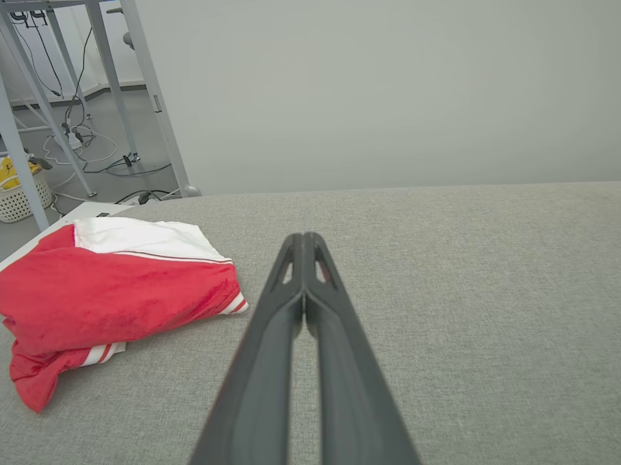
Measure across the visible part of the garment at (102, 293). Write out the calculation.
Physical size ~ 18.6 cm
Edge pixels: (15, 336), (207, 242)
Size in pixels = sqrt((207 - 15)**2 + (336 - 242)**2) = 214 px
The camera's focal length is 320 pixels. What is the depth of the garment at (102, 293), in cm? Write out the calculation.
Depth = focal length * physical size / size in pixels = 320 * 18.6 / 214 = 27.8 cm
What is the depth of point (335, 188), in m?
0.720
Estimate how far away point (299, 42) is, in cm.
55.5
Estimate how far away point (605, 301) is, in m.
0.258
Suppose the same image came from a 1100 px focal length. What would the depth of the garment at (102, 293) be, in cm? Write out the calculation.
Depth = focal length * physical size / size in pixels = 1100 * 18.6 / 214 = 95.6 cm
